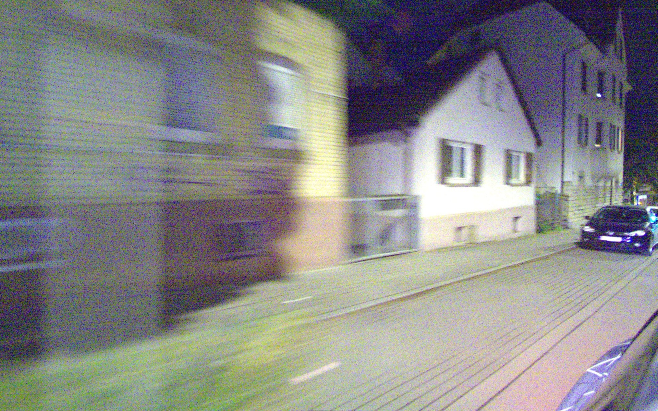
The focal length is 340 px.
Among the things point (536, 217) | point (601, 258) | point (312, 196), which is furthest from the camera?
point (536, 217)

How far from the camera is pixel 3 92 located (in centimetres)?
382

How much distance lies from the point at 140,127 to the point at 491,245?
33.2 feet

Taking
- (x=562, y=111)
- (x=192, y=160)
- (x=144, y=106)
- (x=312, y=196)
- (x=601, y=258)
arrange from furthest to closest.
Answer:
1. (x=562, y=111)
2. (x=601, y=258)
3. (x=312, y=196)
4. (x=192, y=160)
5. (x=144, y=106)

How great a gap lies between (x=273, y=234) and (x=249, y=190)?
2.89 ft

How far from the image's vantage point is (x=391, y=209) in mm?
8428

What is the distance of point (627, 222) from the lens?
1054 cm

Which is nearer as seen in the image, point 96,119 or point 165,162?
point 96,119

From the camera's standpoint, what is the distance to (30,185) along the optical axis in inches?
158

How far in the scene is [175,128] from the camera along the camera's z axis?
198 inches

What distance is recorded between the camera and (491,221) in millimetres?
11976

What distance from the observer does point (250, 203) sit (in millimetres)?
5751

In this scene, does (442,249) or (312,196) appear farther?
(442,249)

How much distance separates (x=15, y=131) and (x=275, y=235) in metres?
3.71

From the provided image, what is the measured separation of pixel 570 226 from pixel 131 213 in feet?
69.4

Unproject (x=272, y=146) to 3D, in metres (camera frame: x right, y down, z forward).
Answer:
(-0.94, -0.95, 6.09)

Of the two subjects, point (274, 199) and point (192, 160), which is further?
point (274, 199)

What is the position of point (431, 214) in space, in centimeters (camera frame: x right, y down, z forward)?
(303, 36, 959)

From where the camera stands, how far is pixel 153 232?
15.7 feet

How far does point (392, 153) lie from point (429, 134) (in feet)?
3.91

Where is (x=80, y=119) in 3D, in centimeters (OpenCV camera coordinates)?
(-308, -100, 429)

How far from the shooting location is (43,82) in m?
4.05

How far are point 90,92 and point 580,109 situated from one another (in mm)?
23035
